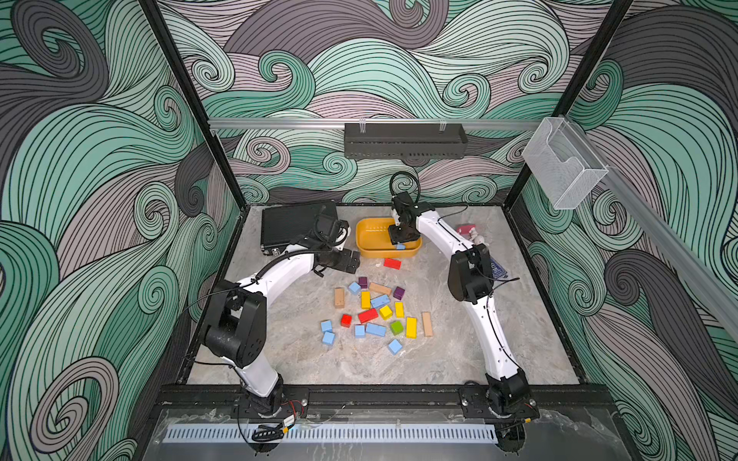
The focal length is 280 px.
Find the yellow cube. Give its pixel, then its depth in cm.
(386, 313), 89.6 cm
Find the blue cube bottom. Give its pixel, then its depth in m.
(394, 347), 0.824 m
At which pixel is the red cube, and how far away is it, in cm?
(346, 320), 88.3 cm
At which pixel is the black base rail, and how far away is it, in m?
(554, 402), 0.763 m
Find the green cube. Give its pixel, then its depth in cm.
(396, 327), 87.1 cm
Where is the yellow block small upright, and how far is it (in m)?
(399, 306), 0.924 m
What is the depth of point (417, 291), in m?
0.973
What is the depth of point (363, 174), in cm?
116.9
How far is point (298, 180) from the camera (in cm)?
119.4
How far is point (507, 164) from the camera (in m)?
1.127
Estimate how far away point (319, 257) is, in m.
0.653
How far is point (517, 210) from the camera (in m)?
1.218
